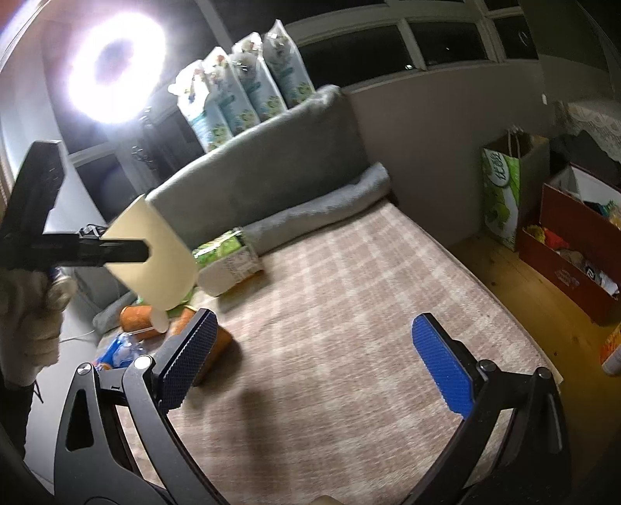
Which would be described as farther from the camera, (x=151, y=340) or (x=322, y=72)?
(x=322, y=72)

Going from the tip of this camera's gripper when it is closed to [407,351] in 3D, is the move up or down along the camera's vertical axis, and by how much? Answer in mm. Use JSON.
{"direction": "down", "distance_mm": 52}

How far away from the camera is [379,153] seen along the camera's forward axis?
40.2 centimetres

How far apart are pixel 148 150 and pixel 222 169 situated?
218 mm

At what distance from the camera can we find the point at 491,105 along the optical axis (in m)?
0.36

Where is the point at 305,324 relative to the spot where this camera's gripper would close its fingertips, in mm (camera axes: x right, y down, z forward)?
(-9, 49, 123)

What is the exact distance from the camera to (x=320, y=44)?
849 millimetres

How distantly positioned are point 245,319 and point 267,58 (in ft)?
1.67

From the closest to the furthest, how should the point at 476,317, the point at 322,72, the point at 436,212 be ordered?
the point at 476,317
the point at 436,212
the point at 322,72

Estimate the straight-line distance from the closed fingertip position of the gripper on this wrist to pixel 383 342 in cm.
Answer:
10.2

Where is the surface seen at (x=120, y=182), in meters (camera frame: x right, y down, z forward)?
(-0.971, -0.320, 0.887)

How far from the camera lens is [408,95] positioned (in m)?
0.35

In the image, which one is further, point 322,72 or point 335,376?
point 322,72

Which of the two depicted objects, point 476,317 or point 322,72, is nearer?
point 476,317

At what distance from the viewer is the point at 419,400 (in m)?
0.14

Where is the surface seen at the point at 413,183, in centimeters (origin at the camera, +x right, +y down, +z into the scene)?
(20.3, -12.6, 44.1)

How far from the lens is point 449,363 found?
0.231 ft

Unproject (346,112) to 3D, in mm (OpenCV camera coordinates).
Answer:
(56, -223, 355)

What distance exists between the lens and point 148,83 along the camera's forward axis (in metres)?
0.34

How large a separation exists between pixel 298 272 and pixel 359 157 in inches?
9.09

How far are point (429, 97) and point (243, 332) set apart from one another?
0.51 meters

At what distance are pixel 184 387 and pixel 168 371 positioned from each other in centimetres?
1.3

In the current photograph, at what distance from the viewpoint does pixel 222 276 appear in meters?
0.33

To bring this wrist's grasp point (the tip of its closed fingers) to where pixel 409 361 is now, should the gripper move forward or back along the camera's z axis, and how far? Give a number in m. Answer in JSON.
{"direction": "forward", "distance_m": 0.038}

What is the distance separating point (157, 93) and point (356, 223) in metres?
1.16

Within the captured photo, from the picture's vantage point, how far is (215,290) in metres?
0.33

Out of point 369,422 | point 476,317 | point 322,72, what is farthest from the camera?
point 322,72
